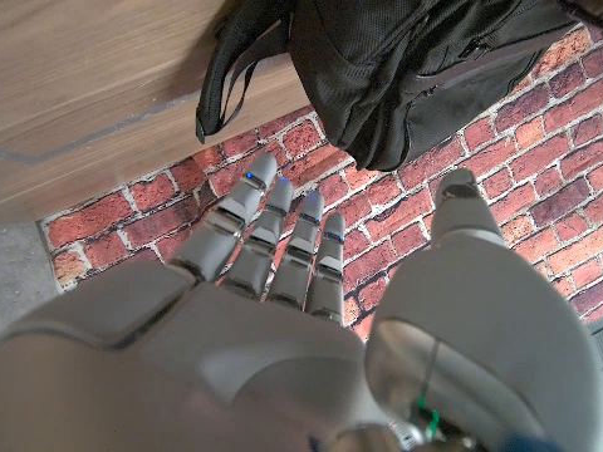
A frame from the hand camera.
Operator: Could you estimate how far pixel x=136, y=35 is from the camera?
Robot: About 10.9 in
Operator: What is the direct line distance between pixel x=195, y=25 and pixel x=152, y=69?
Robot: About 2.9 in
Operator: Pixel x=23, y=247 closer than pixel x=543, y=131?
Robot: Yes
Operator: Need the closer of pixel x=132, y=146 and pixel x=4, y=122 to the camera.
Robot: Pixel x=4, y=122
Operator: How far away does pixel x=195, y=25 sit from the point where this was shot?
Robot: About 11.5 in
Operator: What's the distance to pixel x=152, y=69 from the camera position?
Robot: About 13.0 in
